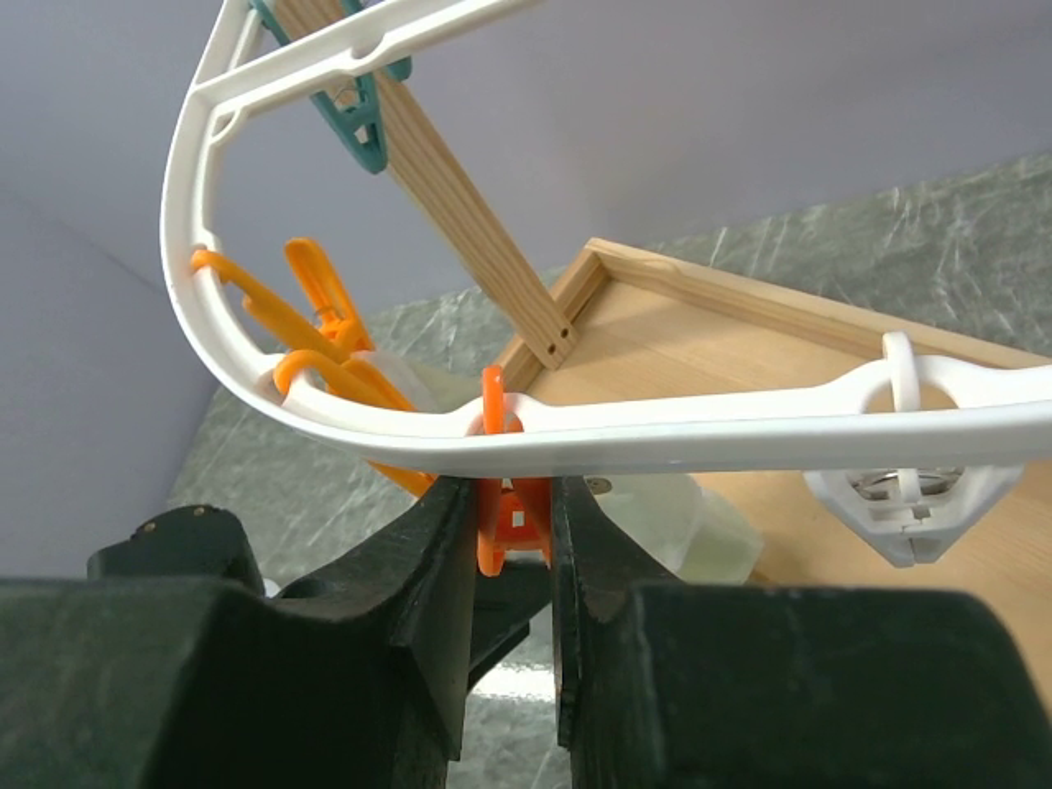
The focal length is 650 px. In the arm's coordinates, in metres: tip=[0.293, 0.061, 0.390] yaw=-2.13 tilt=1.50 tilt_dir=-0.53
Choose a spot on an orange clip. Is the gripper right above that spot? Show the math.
Orange clip: at (513, 513)
Where the gripper would land: (801, 715)
Gap right in the picture ≈ 0.000 m
Gap up in the picture ≈ -0.012 m (measured parallel to the ground, though from here the point appears above the landing spot)
Picture right, in the arm's axes = (cos(yaw), sin(yaw)) = (cos(-2.13), sin(-2.13)) = (-0.531, -0.848)
Picture up, in the arm's axes = (-sin(yaw), cos(yaw)) = (0.848, -0.531)
Move = gap right * picture right + gap up * picture up = 0.000 * (-0.531, -0.848) + (-0.012) * (0.848, -0.531) = (-0.010, 0.006) m
New position = tip + move = (0.293, 0.061) + (-0.010, 0.006) = (0.283, 0.067) m
Distance to move = sqrt((-0.010)^2 + 0.006^2) = 0.012 m
Lined up (within 0.02 m)? 0.012 < 0.02, so yes
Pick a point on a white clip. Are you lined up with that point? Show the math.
White clip: at (911, 513)
Where the gripper would land: (801, 715)
Gap right in the picture ≈ 0.077 m
Gap up in the picture ≈ -0.021 m (measured parallel to the ground, though from here the point appears above the landing spot)
Picture right, in the arm's axes = (cos(yaw), sin(yaw)) = (cos(-2.13), sin(-2.13)) = (-0.531, -0.848)
Picture up, in the arm's axes = (-sin(yaw), cos(yaw)) = (0.848, -0.531)
Move = gap right * picture right + gap up * picture up = 0.077 * (-0.531, -0.848) + (-0.021) * (0.848, -0.531) = (-0.059, -0.054) m
New position = tip + move = (0.293, 0.061) + (-0.059, -0.054) = (0.234, 0.007) m
Distance to move = sqrt((-0.059)^2 + (-0.054)^2) = 0.080 m
Lined up (within 0.02 m)? 0.080 >= 0.02, so no
